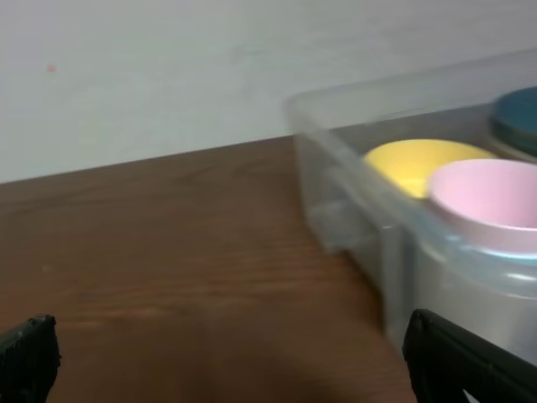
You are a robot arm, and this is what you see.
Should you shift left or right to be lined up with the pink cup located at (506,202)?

right

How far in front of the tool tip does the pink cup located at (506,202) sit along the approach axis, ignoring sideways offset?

0.115 m

